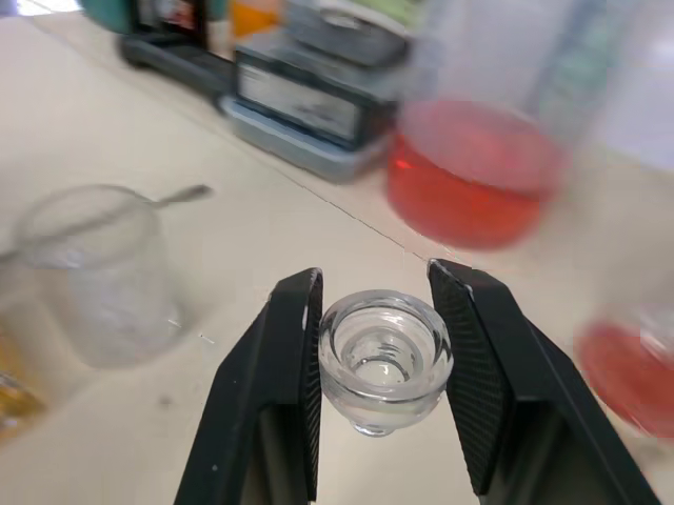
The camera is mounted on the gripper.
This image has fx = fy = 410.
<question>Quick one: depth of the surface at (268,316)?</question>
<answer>7.2 centimeters.</answer>
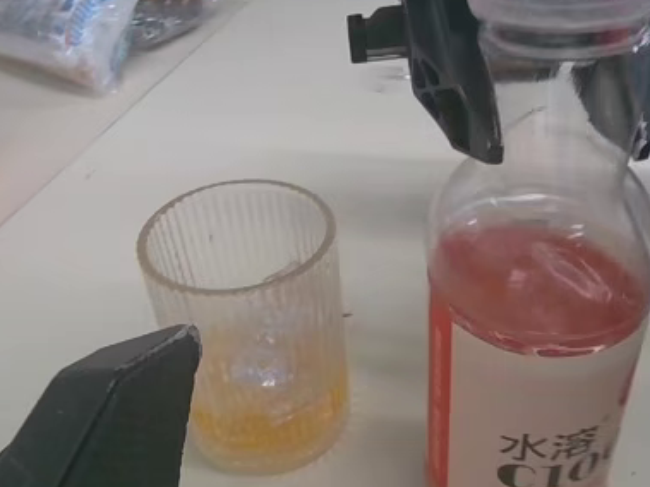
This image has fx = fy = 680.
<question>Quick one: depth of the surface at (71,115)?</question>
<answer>54.4 centimeters.</answer>
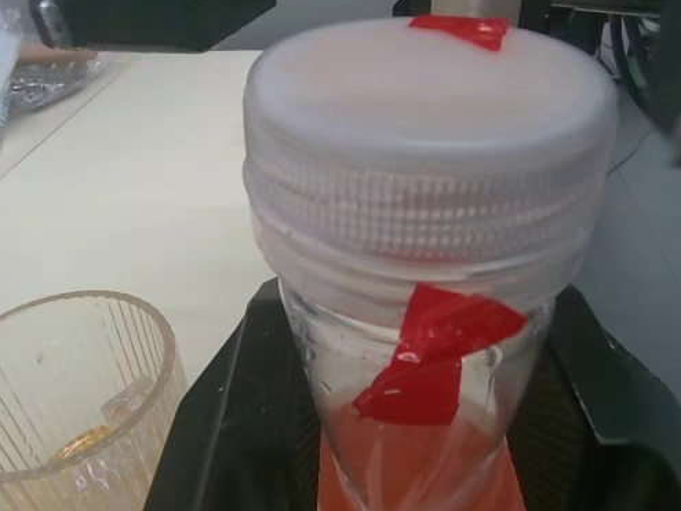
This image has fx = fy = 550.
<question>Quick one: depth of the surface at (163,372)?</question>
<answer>16.2 centimeters.</answer>
